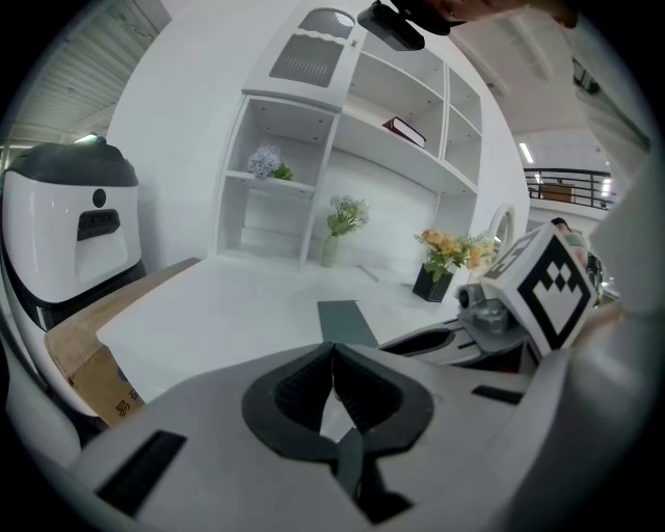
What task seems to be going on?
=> A gripper seems to be working at a white desk with shelves and flowers, perhaps to handle or arrange items there.
What's the 3D distance point (x=221, y=319) to the white table seen at (x=229, y=311)? Reply in plain English.
=> Straight-line distance, point (x=221, y=319) to the white table seen at (x=229, y=311): 26 mm.
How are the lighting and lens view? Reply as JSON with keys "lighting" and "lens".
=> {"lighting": "bright indoor light", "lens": "fisheye, with dark corners"}
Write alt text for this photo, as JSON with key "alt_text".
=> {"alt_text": "Fisheye view from a gripper facing a white desk with shelves, flowers in vases and a book, with a black-and-white marker cube at the right."}
closer one? the white table seen at (x=229, y=311) / the vase seen at (x=328, y=251)
Use a full sentence.
=> Of the white table seen at (x=229, y=311) and the vase seen at (x=328, y=251), the lower depth value goes to the white table.
